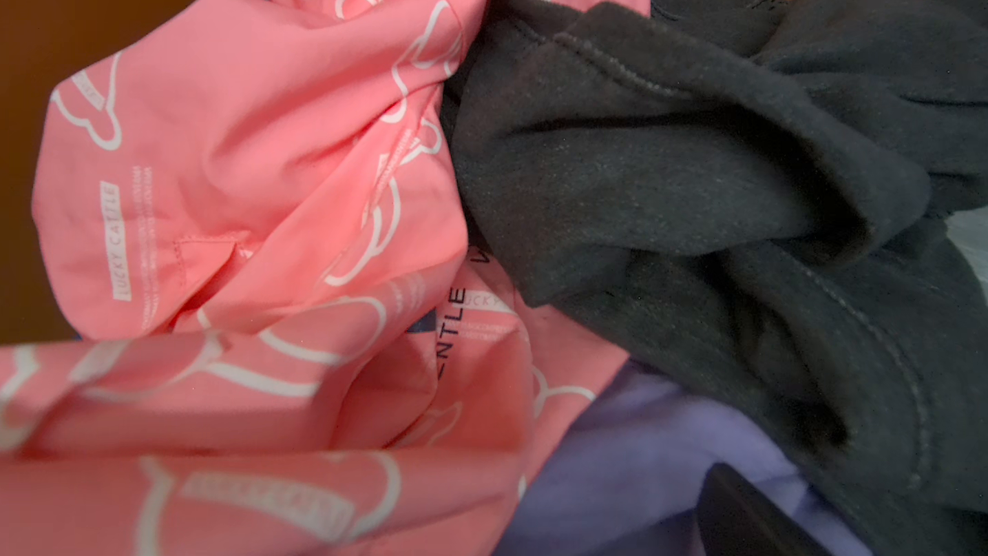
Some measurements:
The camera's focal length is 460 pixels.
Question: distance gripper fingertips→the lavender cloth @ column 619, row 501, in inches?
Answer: About 1.7 inches from the lavender cloth @ column 619, row 501.

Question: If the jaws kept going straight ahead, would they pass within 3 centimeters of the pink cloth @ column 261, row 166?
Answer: No.

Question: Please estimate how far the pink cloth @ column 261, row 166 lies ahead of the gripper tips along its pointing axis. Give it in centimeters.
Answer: I'd say 6.8 centimeters.

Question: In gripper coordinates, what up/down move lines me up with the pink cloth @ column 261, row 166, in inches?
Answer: It's 1.6 inches up.

